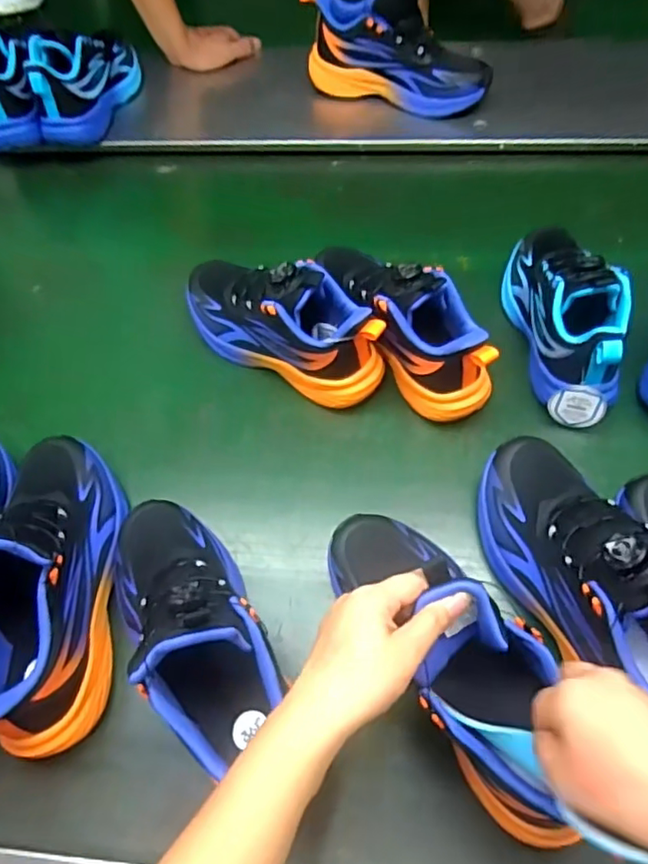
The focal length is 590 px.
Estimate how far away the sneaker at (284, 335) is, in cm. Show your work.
Opposite edges: (189, 275), (384, 372)
Physical size across the line of sight ≈ 22.0 cm
Size in the image = √((384 - 189)² + (372 - 275)²) = 218 px
Distance from the camera = focal length · physical size / size in the image = 590 · 22.0 / 218 = 59.5 cm
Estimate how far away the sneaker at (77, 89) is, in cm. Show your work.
Opposite edges: (28, 82), (142, 82)
Physical size across the line of sight ≈ 16.1 cm
Size in the image = 142 - 28 = 114 px
Distance from the camera = focal length · physical size / size in the image = 590 · 16.1 / 114 = 83.3 cm
